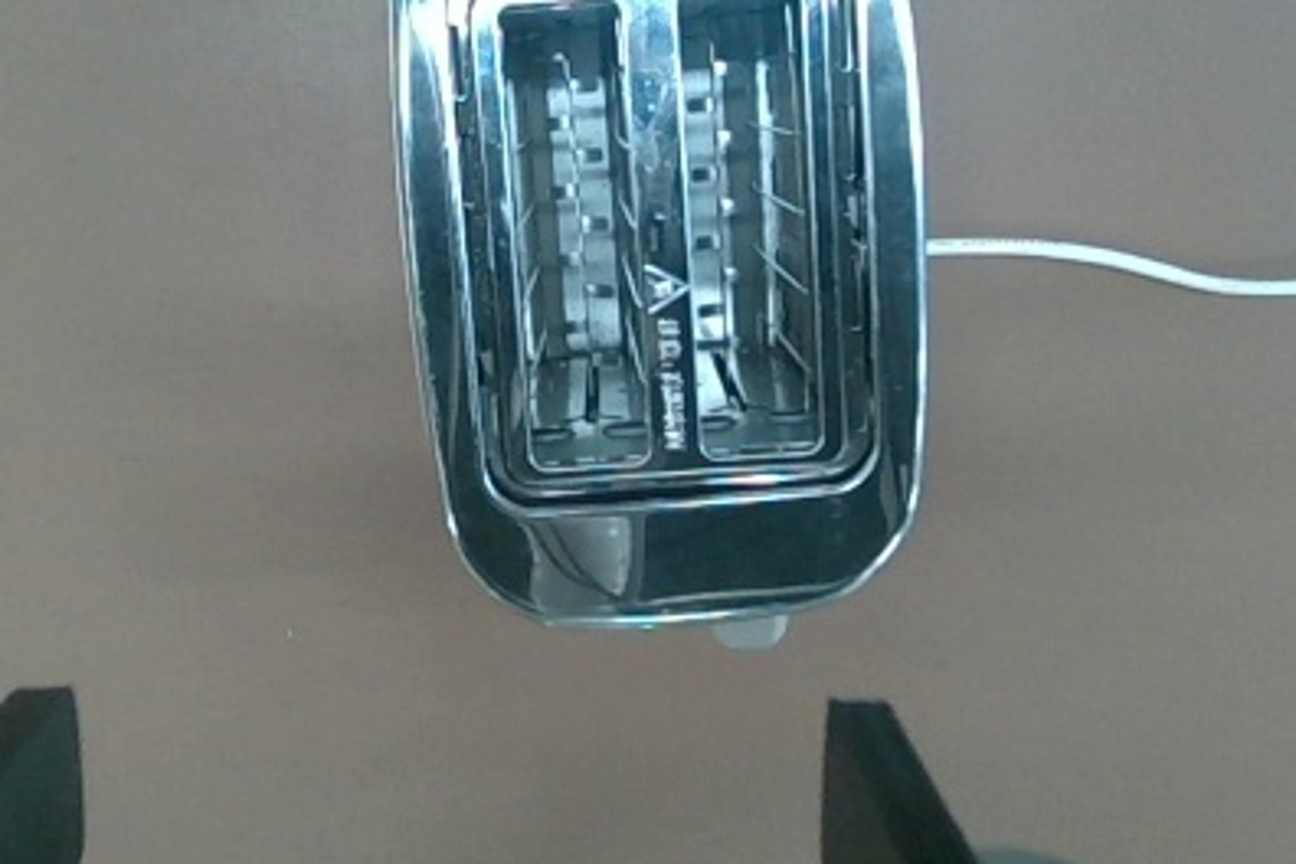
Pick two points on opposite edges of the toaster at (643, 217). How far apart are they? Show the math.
True size: about 15.3 cm
Endpoints: (407, 232), (924, 200)
Size in the image = sqrt((924 - 407)^2 + (232 - 200)^2) = 518 px
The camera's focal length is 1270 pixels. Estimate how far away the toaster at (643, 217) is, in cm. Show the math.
Distance from the camera = focal length * true size / size in the image = 1270 * 15.3 / 518 = 37.5 cm
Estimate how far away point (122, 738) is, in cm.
59.7
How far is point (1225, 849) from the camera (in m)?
0.590
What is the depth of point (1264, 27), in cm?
53.9
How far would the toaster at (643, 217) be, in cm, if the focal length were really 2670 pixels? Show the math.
Distance from the camera = focal length * true size / size in the image = 2670 * 15.3 / 518 = 78.9 cm
